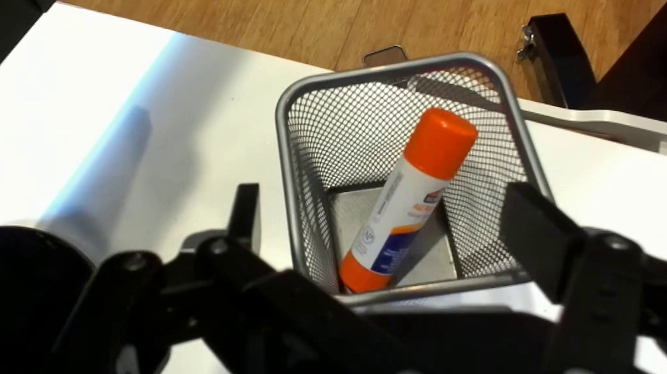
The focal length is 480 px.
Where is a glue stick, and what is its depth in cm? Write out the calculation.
Location: (442, 138)
Edges: (382, 190), (428, 217)
Apparent size = sqrt((428 - 382)^2 + (217 - 190)^2) = 53 px
True size: about 2.5 cm
Distance = focal length * true size / apparent size = 480 * 2.5 / 53 = 22.6 cm
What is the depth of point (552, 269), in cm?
13.4
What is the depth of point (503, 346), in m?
0.087
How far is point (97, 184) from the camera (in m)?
0.326
